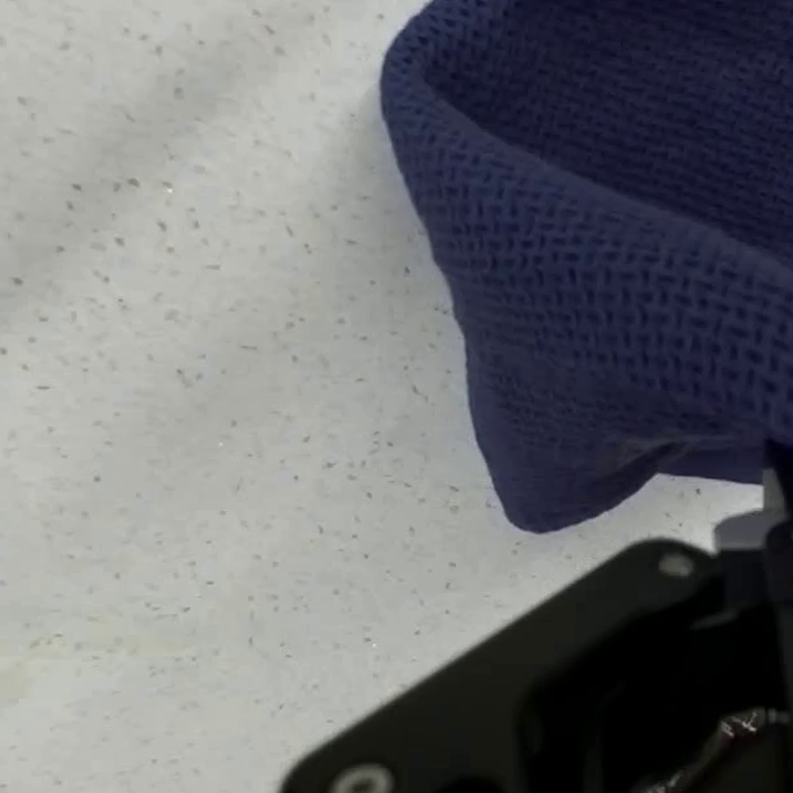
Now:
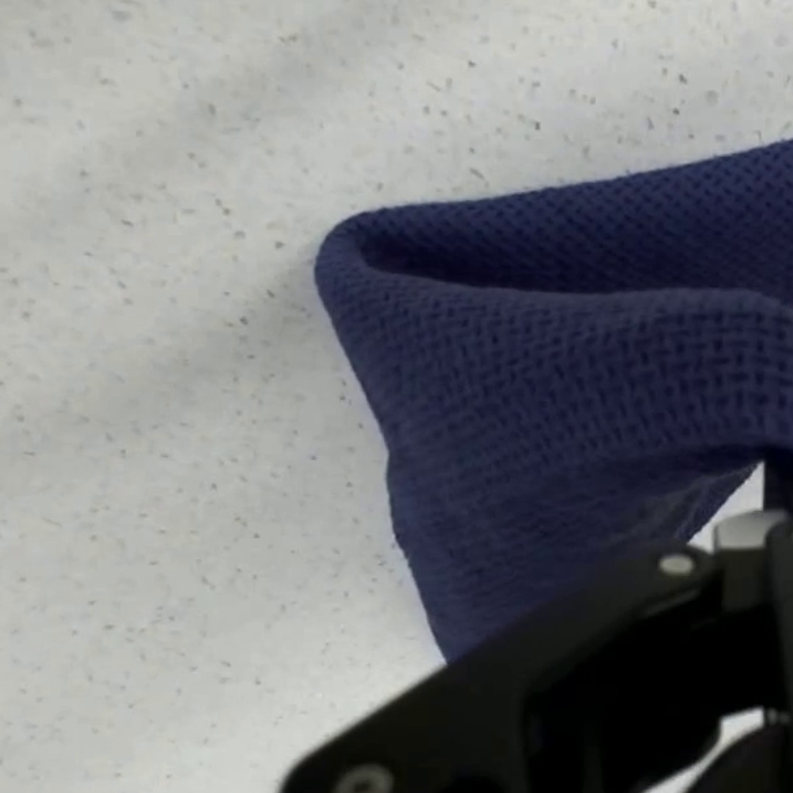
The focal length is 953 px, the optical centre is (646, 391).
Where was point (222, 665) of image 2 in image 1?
[450, 491]
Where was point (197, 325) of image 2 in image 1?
[356, 66]
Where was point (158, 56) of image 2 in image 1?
out of view
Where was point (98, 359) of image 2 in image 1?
[261, 132]
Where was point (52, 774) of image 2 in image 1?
[303, 649]
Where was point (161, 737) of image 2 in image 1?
[403, 589]
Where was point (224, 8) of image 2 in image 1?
out of view
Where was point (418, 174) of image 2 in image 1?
out of view
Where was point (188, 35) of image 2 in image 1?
out of view
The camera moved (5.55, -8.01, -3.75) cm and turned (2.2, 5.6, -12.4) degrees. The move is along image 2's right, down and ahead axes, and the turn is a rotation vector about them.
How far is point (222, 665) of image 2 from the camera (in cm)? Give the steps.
In image 1: (450, 491)
Lens distortion: small
Corrected for the turn = (450, 491) rotated by (-2.2, -5.6, 12.4) degrees = (329, 475)
Shift in y = 475 - 665 = -190 px
Pixels from centre = 475 - 391 = 84 px
Depth = (focal length × move down - pixels from centre × move ahead) / shift = (953 × (-8.01) - 84 × (-3.75)) / (-190) = (-7633.53 - (-315)) / (-190) = -7318.53 / (-190) = 38.5 cm
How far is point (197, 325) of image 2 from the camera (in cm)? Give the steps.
In image 1: (356, 66)
Lens distortion: small
Corrected for the turn = (356, 66) rotated by (-2.2, -5.6, 12.4) degrees = (332, 31)
Shift in y = 31 - 325 = -294 px
Pixels from centre = 31 - 391 = -360 px
Depth = (focal length × move down - pixels from centre × move ahead) / shift = (953 × (-8.01) - (-360) × (-3.75)) / (-294) = (-7633.53 - 1350) / (-294) = -8983.53 / (-294) = 30.6 cm
